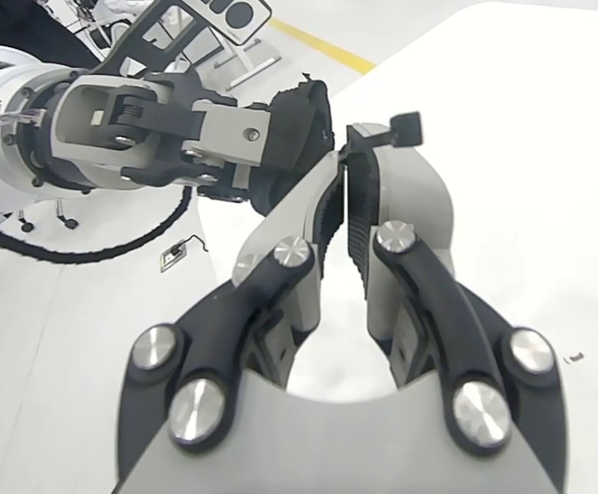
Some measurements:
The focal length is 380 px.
What's the distance to the spot at (10, 337) from the camera position?
6.7 ft.
How far back from the lens is the spot at (95, 459)?
4.5 ft.
For the spot at (286, 80) and the spot at (573, 432), which is farther from the camera?
The spot at (286, 80).
How far is the spot at (585, 243) from where the picture was taken?
0.9 ft.
